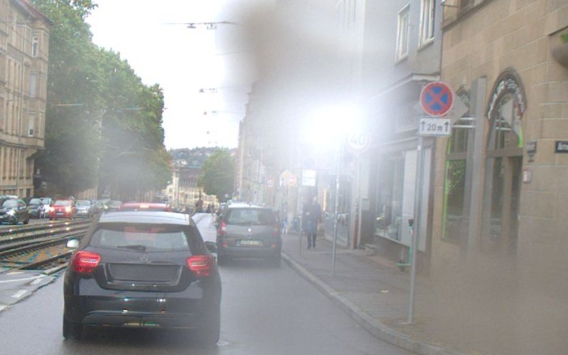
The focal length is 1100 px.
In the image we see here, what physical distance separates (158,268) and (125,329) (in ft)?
2.41

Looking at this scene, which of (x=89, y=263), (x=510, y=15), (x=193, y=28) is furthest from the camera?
(x=193, y=28)

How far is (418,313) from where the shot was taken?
1557 centimetres

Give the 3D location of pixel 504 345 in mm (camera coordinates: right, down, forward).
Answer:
(2435, 1777, 12426)

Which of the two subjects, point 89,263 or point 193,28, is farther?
point 193,28

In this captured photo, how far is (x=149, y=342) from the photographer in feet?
37.8

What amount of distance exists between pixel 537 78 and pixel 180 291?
28.2ft

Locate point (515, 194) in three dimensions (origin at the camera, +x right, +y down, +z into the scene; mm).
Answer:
(4326, 305, 21066)

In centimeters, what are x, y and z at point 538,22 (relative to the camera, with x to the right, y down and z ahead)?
(405, -235, 1806)

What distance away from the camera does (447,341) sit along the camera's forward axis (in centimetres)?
1248

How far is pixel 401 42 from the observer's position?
3215cm

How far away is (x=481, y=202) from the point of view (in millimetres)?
21125

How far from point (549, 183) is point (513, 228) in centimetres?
235

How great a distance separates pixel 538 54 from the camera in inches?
707

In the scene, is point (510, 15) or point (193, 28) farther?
point (193, 28)

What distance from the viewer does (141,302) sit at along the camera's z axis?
11411mm

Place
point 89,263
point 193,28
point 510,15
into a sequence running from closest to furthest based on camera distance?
point 89,263 < point 510,15 < point 193,28

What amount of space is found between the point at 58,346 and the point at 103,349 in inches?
19.5

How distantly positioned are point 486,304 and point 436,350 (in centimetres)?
592

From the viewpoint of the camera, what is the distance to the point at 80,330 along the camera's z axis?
37.4ft

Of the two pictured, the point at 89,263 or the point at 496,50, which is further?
the point at 496,50

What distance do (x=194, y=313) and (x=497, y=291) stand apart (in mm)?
9410

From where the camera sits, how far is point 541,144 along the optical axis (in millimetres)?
17528
